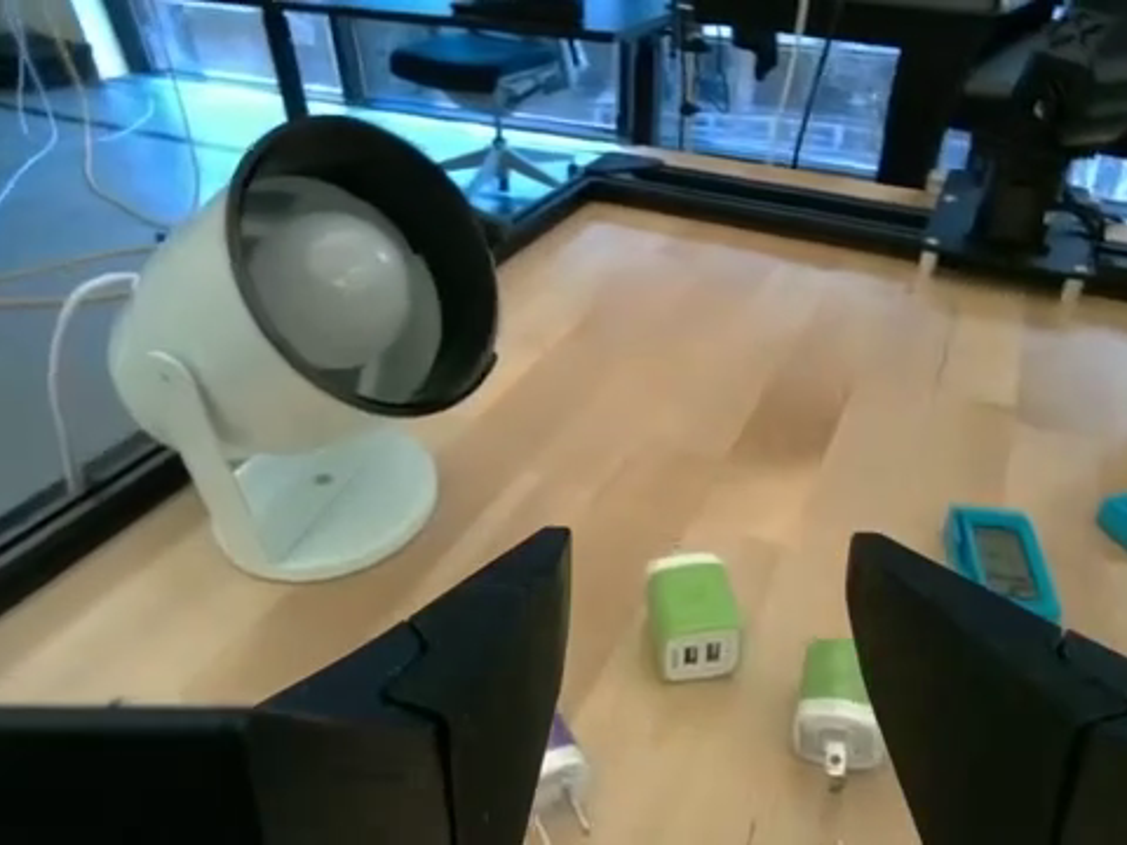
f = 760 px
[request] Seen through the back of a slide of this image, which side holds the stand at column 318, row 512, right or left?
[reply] Right
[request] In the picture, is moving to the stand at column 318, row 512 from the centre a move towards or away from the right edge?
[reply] Away from
